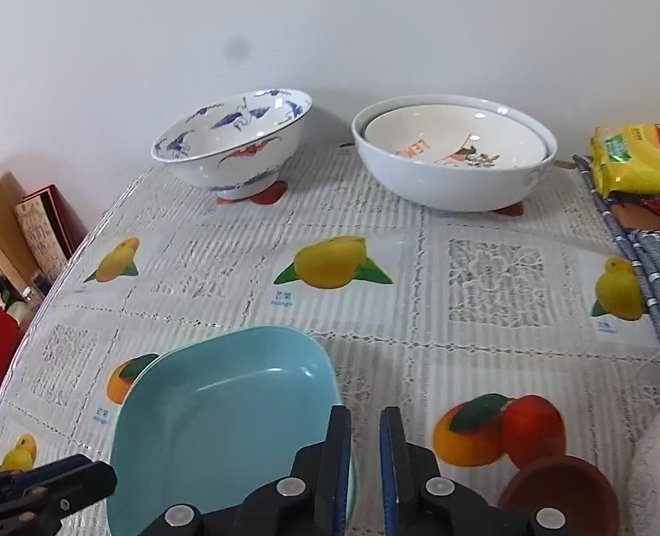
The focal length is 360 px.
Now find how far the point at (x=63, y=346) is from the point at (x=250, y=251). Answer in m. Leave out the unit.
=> 0.214
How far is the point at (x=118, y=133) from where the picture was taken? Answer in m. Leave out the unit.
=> 0.503
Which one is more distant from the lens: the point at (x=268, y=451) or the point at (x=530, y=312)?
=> point at (x=530, y=312)
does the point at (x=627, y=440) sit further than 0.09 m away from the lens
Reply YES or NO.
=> YES
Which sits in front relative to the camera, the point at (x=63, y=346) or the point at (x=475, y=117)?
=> point at (x=63, y=346)
